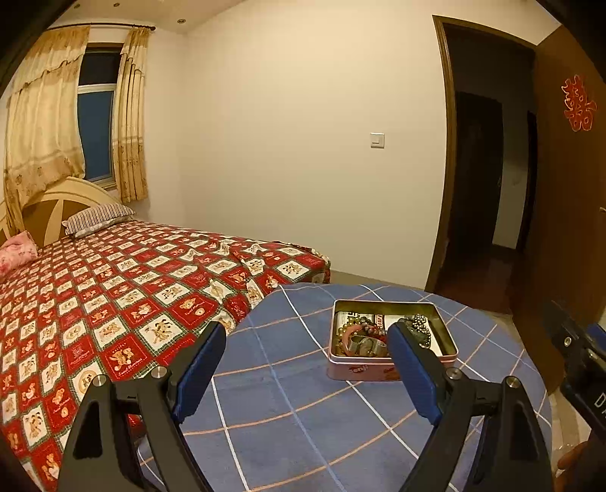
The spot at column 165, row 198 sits 2.00 metres from the camera.
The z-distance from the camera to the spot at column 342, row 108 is 1.26 metres.
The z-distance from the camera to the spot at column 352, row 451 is 0.20 metres.
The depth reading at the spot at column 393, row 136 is 1.20 metres.
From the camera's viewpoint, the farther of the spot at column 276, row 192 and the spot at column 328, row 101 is the spot at column 276, row 192.
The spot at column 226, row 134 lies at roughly 1.64 metres from the camera.
